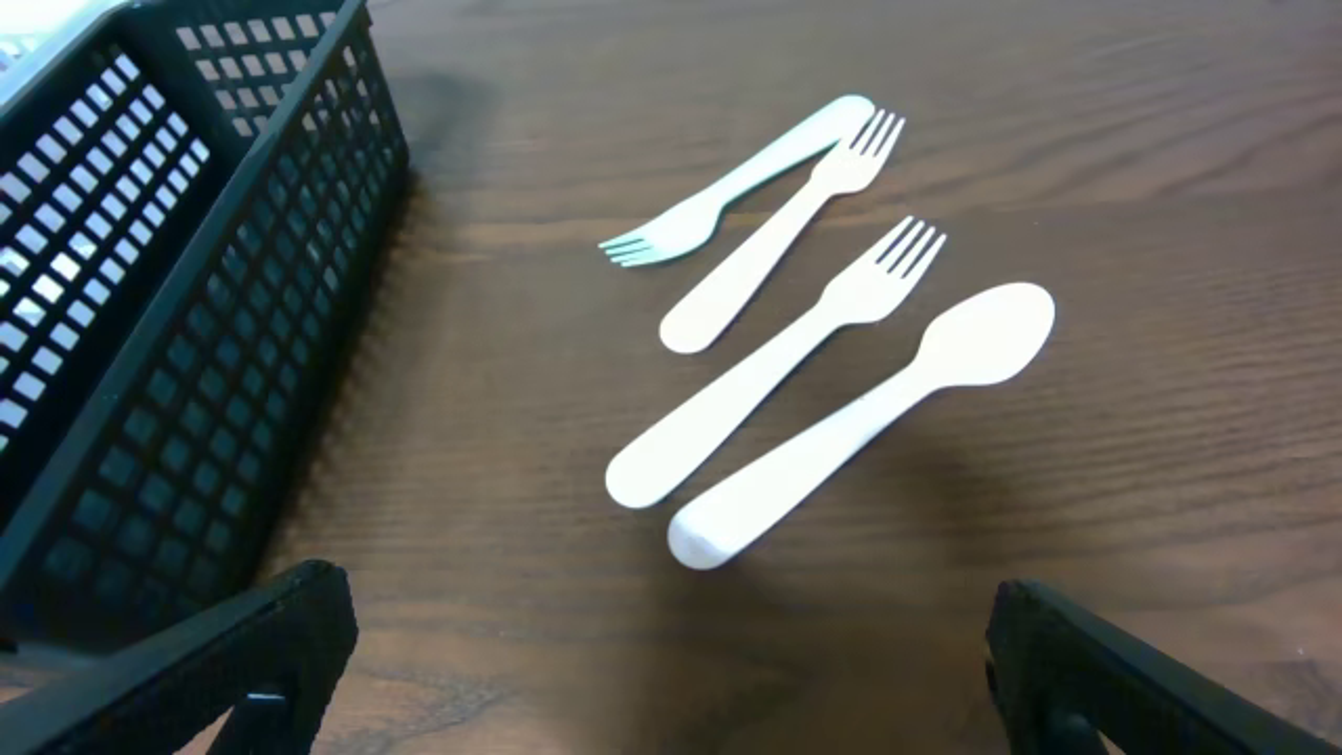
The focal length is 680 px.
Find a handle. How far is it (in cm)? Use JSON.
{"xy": [651, 468], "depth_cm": 23.0}
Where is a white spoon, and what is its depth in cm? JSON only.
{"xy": [986, 336], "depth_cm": 24.7}
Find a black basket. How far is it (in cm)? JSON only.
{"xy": [202, 139], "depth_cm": 34.1}
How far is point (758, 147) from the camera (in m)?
0.329
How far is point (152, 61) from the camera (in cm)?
31.3
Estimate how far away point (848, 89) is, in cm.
34.9
